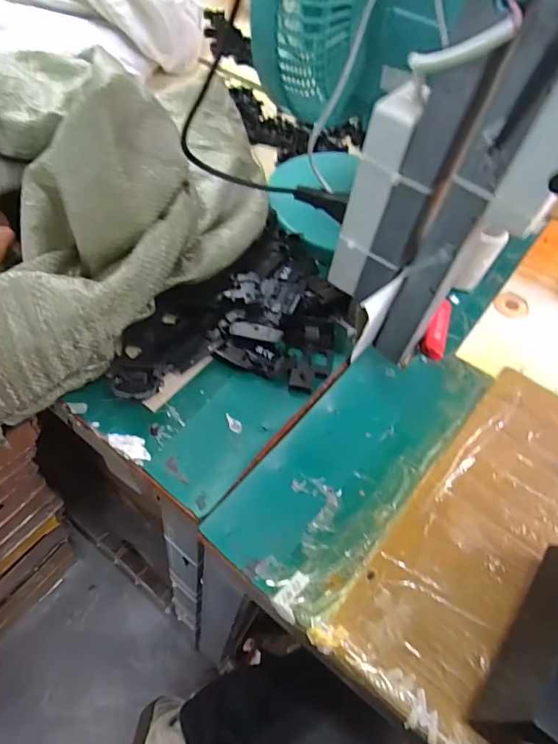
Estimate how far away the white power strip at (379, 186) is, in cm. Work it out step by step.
Edges: (411, 79), (353, 296)
Physical size ≈ 18.0 cm
Size in the image = √((411 - 353)² + (296 - 79)²) = 225 px
Focal length ≈ 470 px
Depth = focal length × physical size / size in the image = 470 × 18.0 / 225 = 37.6 cm
